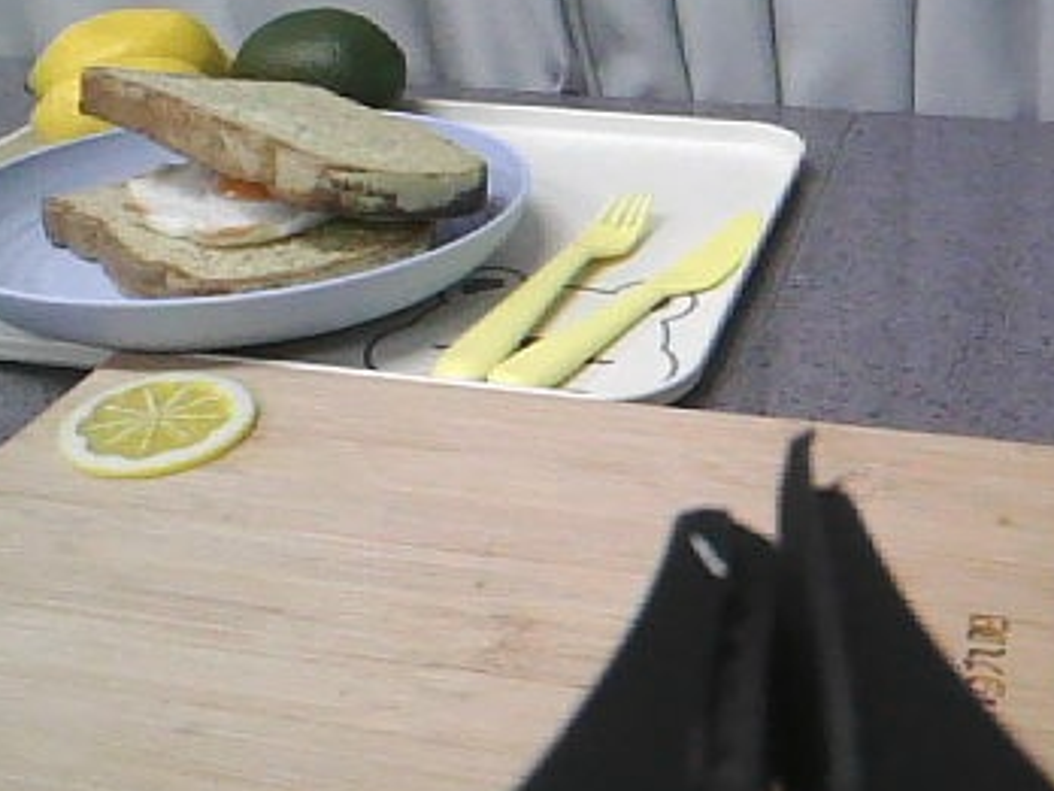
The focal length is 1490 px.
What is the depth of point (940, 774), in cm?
7.6
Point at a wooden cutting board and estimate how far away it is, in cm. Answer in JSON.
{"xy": [149, 725], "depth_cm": 35.4}
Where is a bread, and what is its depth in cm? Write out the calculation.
Position in the image: (331, 153)
Edges: (92, 67), (476, 206)
Apparent size = √((476 − 92)² + (206 − 67)²) = 408 px
Real size ≈ 16.2 cm
Depth = focal length × real size ÷ apparent size = 1490 × 16.2 ÷ 408 = 59.2 cm
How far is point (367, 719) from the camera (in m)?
0.353
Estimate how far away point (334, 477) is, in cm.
44.7
